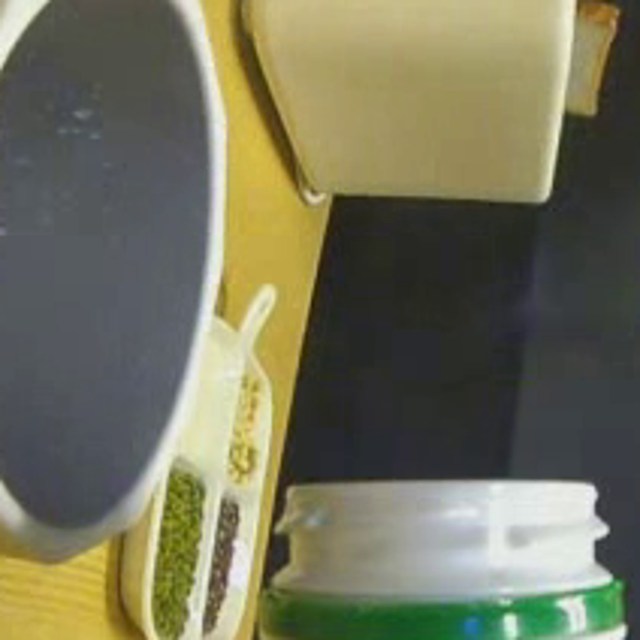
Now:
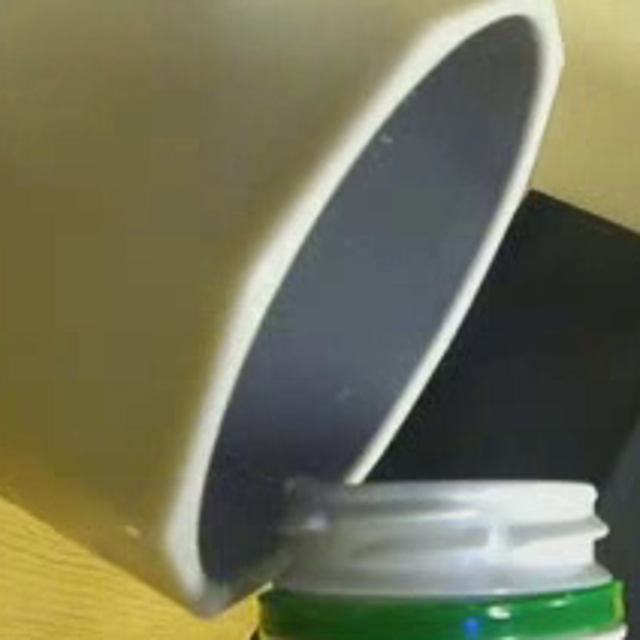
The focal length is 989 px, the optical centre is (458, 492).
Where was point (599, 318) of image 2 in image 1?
[444, 294]
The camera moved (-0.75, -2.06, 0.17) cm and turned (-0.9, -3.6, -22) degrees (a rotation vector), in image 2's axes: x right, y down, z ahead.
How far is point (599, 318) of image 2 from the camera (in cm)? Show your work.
Match in image 1: (444, 294)
Lens distortion: too large to triangulate
Depth: about 73.1 cm
